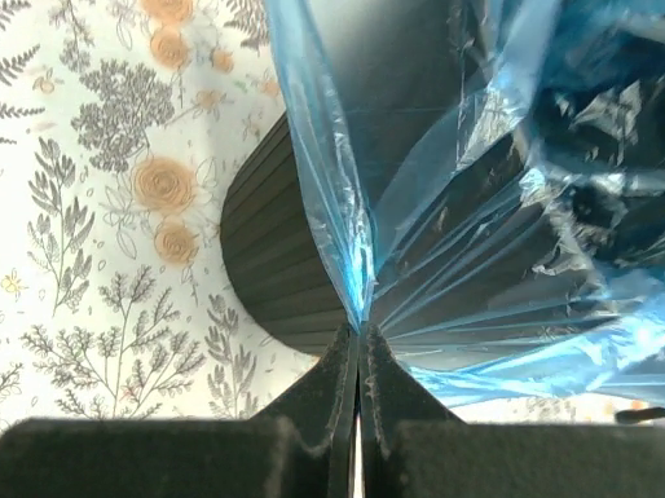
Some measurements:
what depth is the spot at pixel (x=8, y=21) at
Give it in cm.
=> 33.4 centimetres
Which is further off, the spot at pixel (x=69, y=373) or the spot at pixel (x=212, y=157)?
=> The spot at pixel (x=212, y=157)
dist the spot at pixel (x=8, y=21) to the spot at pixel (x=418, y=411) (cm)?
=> 37.3 centimetres
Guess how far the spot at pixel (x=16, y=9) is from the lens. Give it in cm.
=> 33.8 centimetres
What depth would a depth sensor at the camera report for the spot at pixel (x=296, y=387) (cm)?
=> 9.6 centimetres
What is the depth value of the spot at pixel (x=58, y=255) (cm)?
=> 31.7 centimetres
